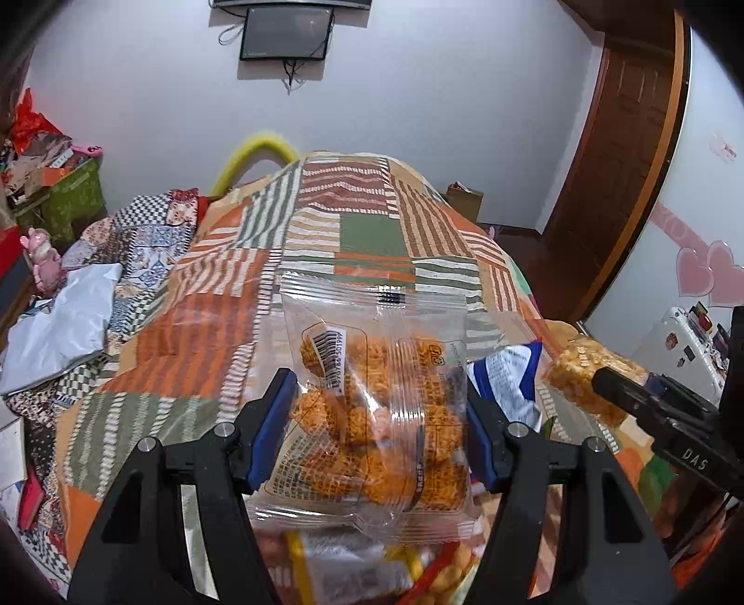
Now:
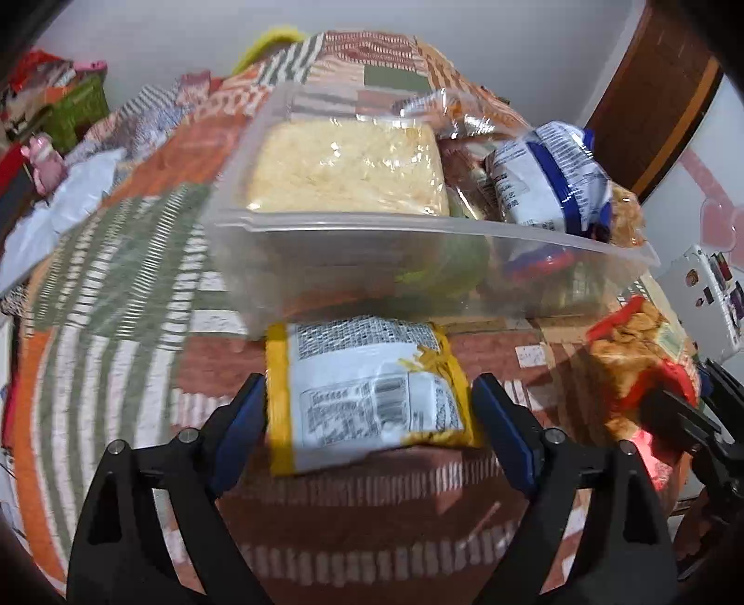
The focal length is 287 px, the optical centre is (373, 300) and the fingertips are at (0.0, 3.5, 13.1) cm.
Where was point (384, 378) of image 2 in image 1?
[365, 568]
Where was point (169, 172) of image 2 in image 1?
[175, 365]
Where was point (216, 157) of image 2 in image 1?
[215, 357]
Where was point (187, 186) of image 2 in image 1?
[198, 399]
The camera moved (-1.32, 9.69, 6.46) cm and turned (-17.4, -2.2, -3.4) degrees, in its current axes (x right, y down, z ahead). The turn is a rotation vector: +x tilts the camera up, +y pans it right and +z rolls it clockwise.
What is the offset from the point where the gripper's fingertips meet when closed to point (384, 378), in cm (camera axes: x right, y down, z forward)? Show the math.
In image 1: (365, 568)
Lens distortion: too large to triangulate
Depth ≈ 10.3 cm
Right of the camera = (x - centre x) * depth / focal length = (384 - 373) * 10.3 / 287 = 0.4 cm
Down from the camera = (y - centre y) * depth / focal length = (378 - 300) * 10.3 / 287 = 2.8 cm
From the fingertips = (right, down, depth) - fingertips = (0.4, 2.8, 10.3) - (0.0, 3.5, 13.1) = (0.4, -0.7, -2.8) cm
Between the fingers? maybe
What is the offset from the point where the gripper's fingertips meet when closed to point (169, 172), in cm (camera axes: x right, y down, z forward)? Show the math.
In image 1: (175, 365)
Lens distortion: too large to triangulate
Depth ≈ 18.7 cm
Right of the camera ≈ -18.0 cm
Down from the camera ≈ -11.3 cm
From the fingertips = (right, down, depth) - fingertips = (-18.0, -11.3, 18.7) - (0.0, 3.5, 13.1) = (-18.0, -14.8, 5.6) cm
Between the fingers? no
